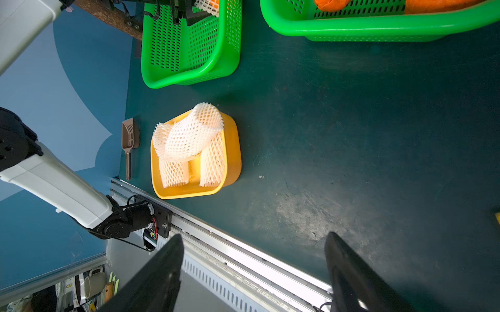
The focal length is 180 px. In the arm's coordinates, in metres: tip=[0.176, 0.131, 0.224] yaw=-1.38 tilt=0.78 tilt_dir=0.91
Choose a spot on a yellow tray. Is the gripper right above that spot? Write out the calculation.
Yellow tray: pixel (233, 163)
Spot straight below the gripper: (326, 193)
Offset right in the image ≈ -0.160 m
Offset up in the image ≈ 0.044 m
Image right, in the arm's axes = (cos(yaw), sin(yaw)) = (cos(-1.38), sin(-1.38)) = (0.190, -0.982)
Image up, in the arm's axes = (-sin(yaw), cos(yaw)) = (0.982, 0.190)
Move = offset right · image right + offset up · image up = -0.160 · (0.190, -0.982) + 0.044 · (0.982, 0.190) = (0.013, 0.165) m
Target = tip + move = (0.176, 0.131) + (0.013, 0.165) = (0.189, 0.296) m
Distance to move = √(0.013² + 0.165²) = 0.166 m
Lined up (within 0.02 m)? 0.166 ≥ 0.02, so no
